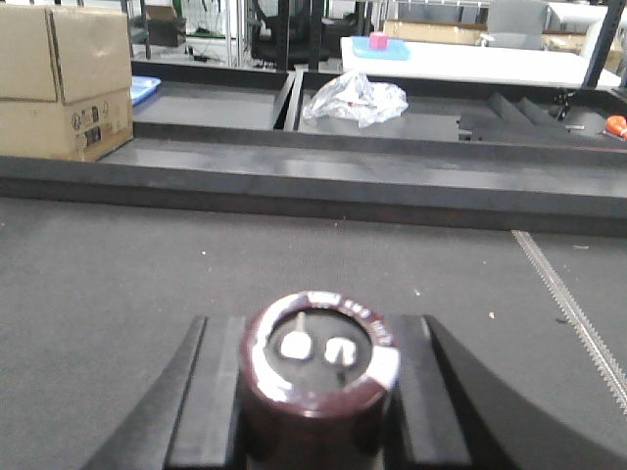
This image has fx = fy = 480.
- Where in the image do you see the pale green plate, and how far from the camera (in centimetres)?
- I can't find the pale green plate in this picture.
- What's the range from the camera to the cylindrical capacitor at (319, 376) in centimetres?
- 8.5 cm.
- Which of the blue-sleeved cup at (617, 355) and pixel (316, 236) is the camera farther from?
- This image doesn't seem to have a blue-sleeved cup in it.
